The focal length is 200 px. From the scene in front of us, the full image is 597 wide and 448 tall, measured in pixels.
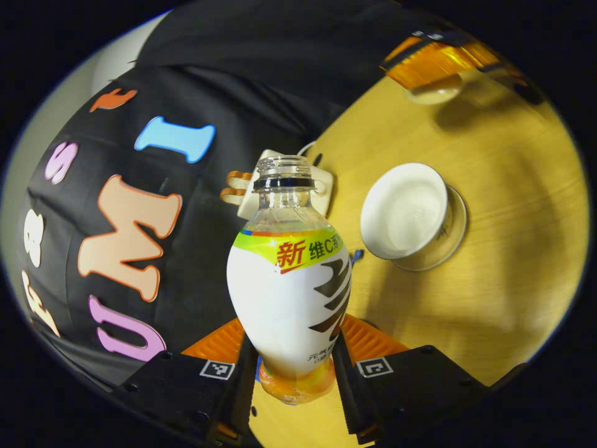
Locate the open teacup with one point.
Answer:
(402, 211)

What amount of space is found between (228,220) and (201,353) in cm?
61.2

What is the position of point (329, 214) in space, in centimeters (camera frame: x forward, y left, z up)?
(41.5, -6.5, 2.3)

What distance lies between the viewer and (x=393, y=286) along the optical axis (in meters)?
0.190

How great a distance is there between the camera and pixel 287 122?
30.18 inches

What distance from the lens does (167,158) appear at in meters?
0.576

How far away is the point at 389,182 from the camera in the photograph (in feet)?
0.613

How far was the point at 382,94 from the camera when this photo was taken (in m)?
0.364

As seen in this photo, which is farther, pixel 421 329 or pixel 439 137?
pixel 439 137

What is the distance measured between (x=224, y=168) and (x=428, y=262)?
69.1 centimetres

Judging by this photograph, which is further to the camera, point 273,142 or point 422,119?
point 273,142

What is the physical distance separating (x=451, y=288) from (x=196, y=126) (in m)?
0.882

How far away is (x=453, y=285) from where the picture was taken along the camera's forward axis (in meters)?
0.128

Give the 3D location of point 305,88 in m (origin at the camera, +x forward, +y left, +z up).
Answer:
(0.787, -0.040, 0.773)

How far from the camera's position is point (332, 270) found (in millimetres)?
78

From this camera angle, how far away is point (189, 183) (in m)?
0.607

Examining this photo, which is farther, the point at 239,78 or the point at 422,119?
the point at 239,78

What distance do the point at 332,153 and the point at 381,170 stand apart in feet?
0.882

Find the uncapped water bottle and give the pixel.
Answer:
(290, 292)
